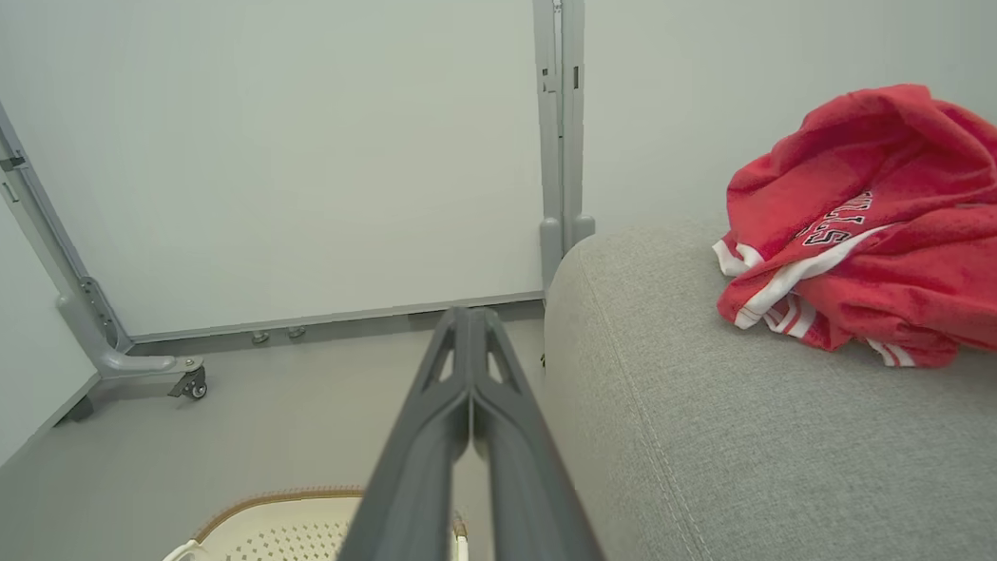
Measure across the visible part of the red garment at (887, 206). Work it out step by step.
Actual size ≈ 16.6 cm
Edge pixels: (887, 87), (887, 364)
Size in the image = 364 - 87 = 277 px
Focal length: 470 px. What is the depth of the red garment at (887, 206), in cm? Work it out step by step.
Distance = focal length × actual size / size in the image = 470 × 16.6 / 277 = 28.2 cm
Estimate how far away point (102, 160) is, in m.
0.851
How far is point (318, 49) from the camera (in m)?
0.770
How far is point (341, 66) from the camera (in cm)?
78.1
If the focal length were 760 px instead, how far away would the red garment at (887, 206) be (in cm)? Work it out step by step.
Distance = focal length × actual size / size in the image = 760 × 16.6 / 277 = 45.5 cm
